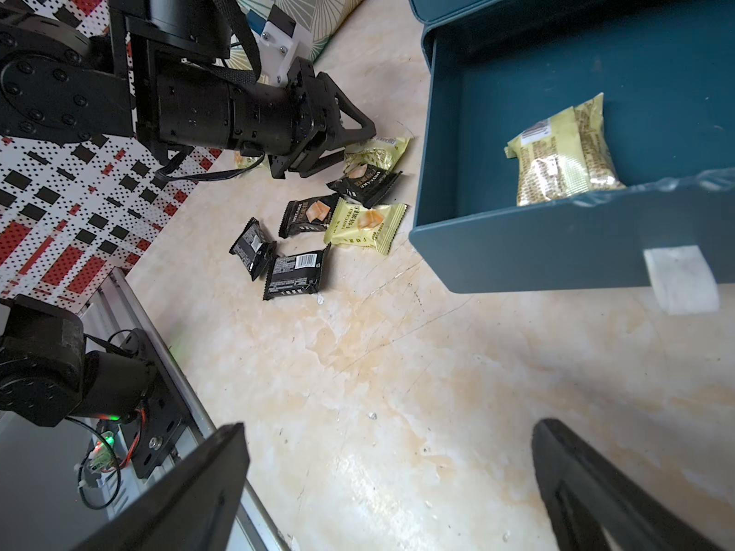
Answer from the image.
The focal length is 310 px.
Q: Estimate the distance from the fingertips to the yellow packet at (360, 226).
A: 24.1 centimeters from the fingertips.
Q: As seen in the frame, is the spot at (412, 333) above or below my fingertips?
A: The spot at (412, 333) appears above the fingertips in the frame.
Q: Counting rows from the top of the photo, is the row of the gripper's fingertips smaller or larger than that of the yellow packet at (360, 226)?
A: The row number is larger for the gripper's fingertips.
